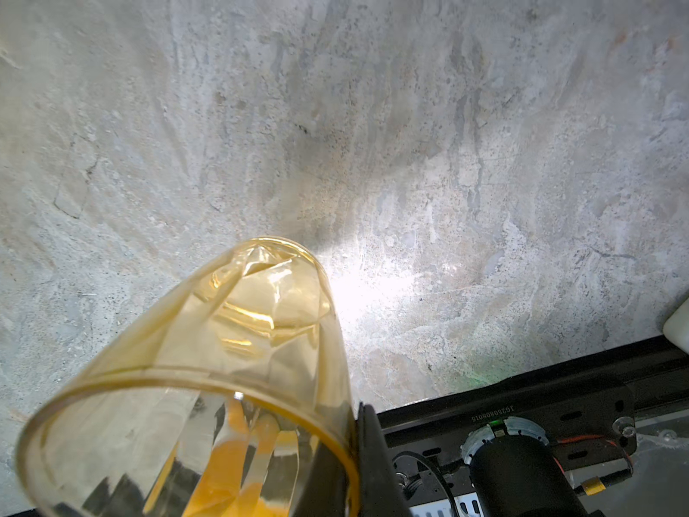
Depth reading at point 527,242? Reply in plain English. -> The photo places point 527,242 at a depth of 19.4 cm.
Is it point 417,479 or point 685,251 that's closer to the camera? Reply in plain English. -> When point 417,479 and point 685,251 are compared by distance to the camera, the closer is point 685,251.
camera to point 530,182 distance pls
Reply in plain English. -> Point 530,182 is at a depth of 18.2 cm.
